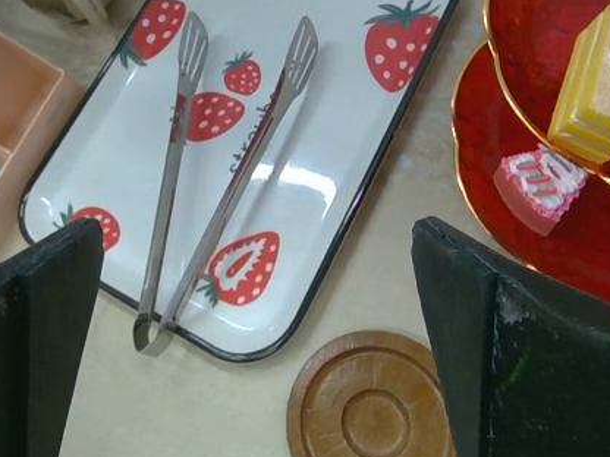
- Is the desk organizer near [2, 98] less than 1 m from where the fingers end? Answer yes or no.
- yes
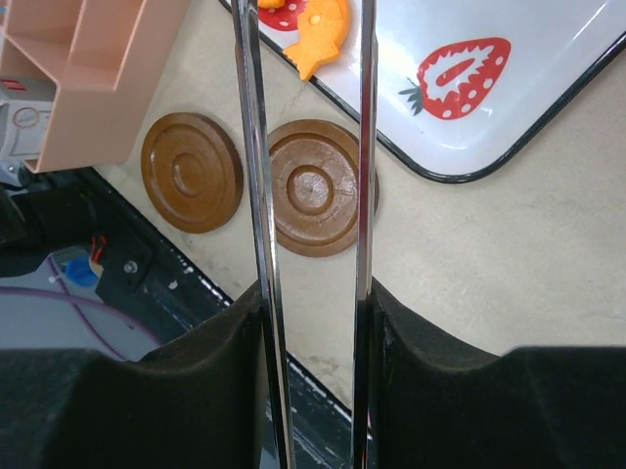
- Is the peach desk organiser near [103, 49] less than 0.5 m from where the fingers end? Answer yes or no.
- yes
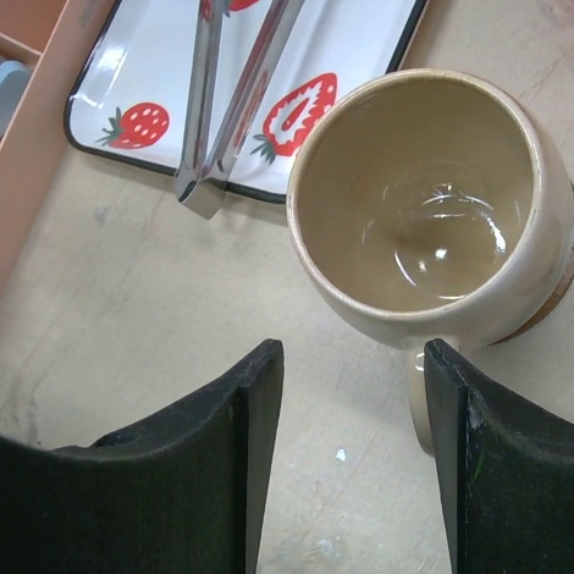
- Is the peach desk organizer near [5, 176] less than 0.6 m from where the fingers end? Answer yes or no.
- yes
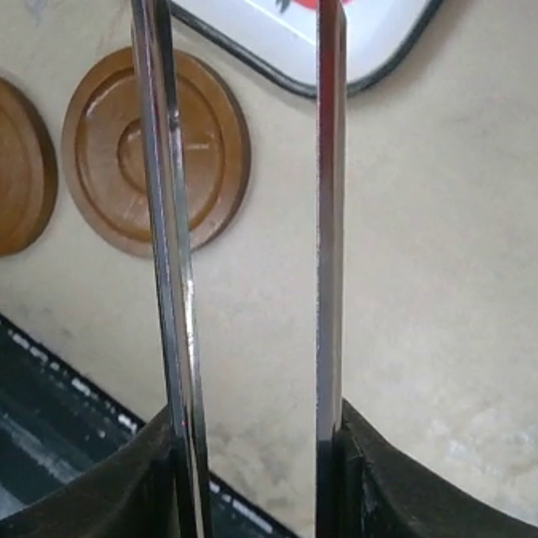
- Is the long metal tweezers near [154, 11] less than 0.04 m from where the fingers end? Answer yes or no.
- no
